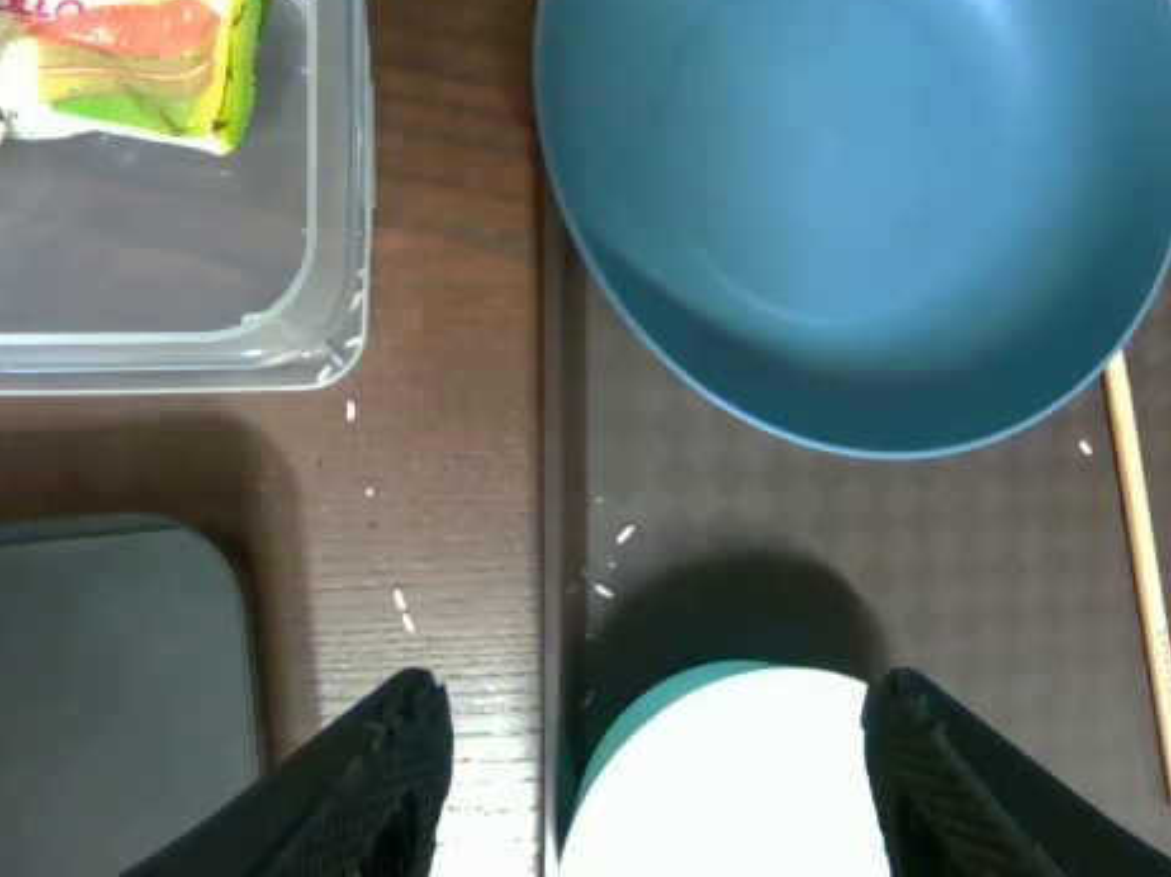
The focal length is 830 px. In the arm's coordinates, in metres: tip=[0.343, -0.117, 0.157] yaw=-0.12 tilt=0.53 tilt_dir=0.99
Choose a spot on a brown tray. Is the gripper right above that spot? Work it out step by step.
Brown tray: at (812, 558)
Going straight down, the gripper lands at: (512, 536)
Gap right in the image ≈ 0.099 m
Gap up in the image ≈ -0.009 m
Image right, in the arm's axes = (cos(yaw), sin(yaw)) = (cos(-0.12), sin(-0.12)) = (0.993, -0.120)
Image up, in the arm's axes = (-sin(yaw), cos(yaw)) = (0.120, 0.993)
Move = gap right × image right + gap up × image up = 0.099 × (0.993, -0.120) + (-0.009) × (0.120, 0.993) = (0.097, -0.021) m
Target = tip + move = (0.343, -0.117) + (0.097, -0.021) = (0.440, -0.138) m
Length of the move = √(0.097² + (-0.021)²) = 0.099 m
Lined up (within 0.02 m)? 0.099 ≥ 0.02, so no
